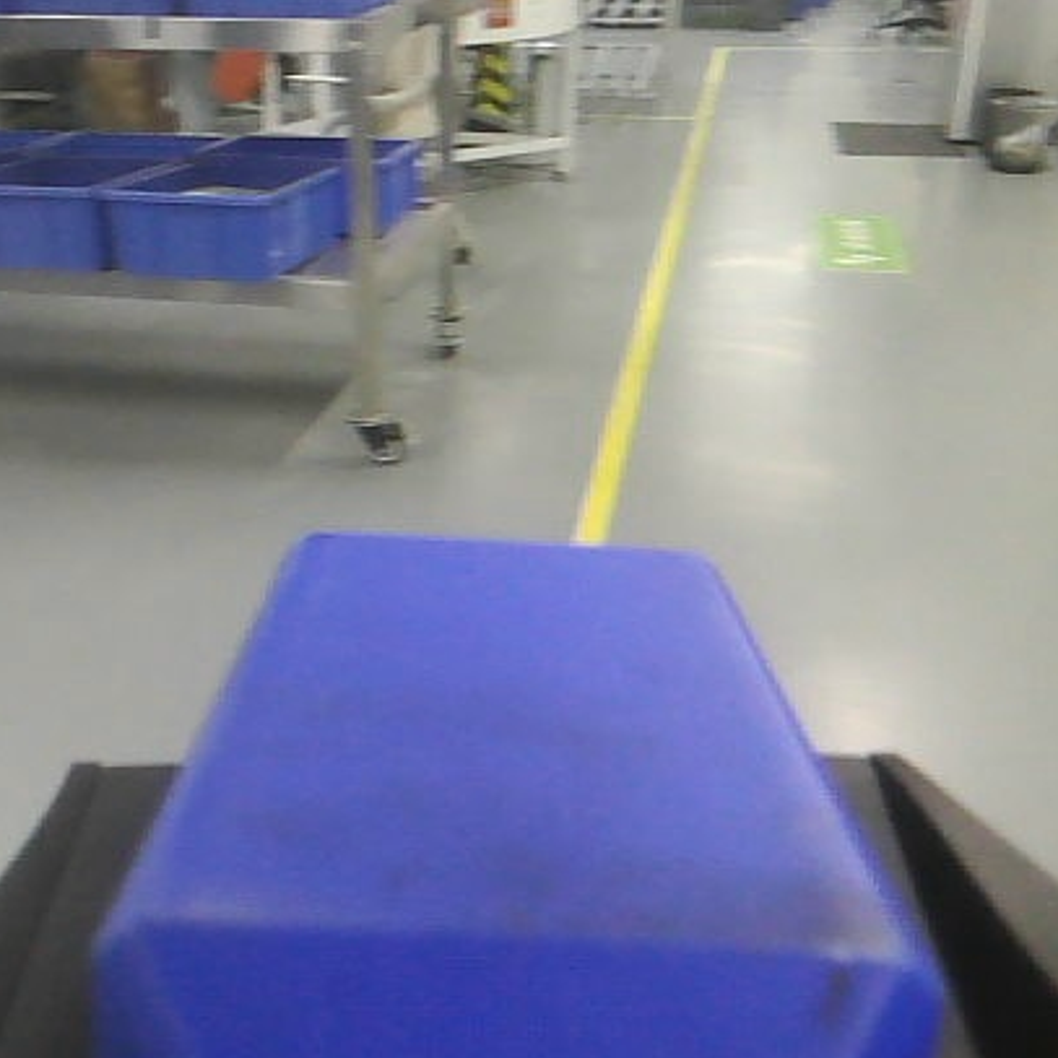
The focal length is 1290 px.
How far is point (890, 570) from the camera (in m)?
2.21
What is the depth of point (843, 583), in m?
2.16
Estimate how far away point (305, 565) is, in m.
0.12
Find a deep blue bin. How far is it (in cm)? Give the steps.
Pixel: (505, 877)
Endpoints: (144, 848), (866, 848)
Span in the image = 866 - 144 = 722 px
True span ≈ 4.4 cm
Depth = focal length · true span / span in the image = 1290 · 4.4 / 722 = 7.9 cm
